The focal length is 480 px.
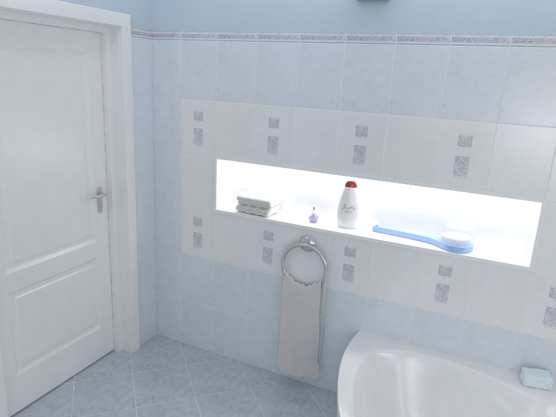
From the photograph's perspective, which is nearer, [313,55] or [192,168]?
[313,55]

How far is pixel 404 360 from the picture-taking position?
2.56 metres

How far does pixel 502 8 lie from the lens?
6.93ft

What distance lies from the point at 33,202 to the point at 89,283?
67 centimetres

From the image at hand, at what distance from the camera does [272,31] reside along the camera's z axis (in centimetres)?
259

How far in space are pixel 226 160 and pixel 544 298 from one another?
1.89m

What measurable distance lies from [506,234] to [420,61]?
988mm

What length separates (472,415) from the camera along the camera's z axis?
237cm

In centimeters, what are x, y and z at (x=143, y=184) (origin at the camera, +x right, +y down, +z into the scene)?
(-86, -15, 306)

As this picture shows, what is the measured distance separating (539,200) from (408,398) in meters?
1.20

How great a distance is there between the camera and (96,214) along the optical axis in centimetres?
289

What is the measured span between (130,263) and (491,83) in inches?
89.7

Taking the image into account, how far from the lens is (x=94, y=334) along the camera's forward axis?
9.97ft

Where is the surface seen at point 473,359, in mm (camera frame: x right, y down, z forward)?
(1018, 786, 2503)

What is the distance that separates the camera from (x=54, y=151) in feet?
8.38

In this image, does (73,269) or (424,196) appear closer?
(424,196)

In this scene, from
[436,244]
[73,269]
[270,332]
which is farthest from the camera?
[270,332]

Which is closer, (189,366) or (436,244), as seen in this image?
(436,244)

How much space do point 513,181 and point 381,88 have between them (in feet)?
2.51

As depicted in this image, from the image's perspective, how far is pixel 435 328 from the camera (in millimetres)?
2554

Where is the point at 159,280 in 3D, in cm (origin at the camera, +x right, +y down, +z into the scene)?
(-82, 50, 333)

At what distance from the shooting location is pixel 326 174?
9.30 ft

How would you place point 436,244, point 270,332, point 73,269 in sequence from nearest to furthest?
point 436,244 → point 73,269 → point 270,332
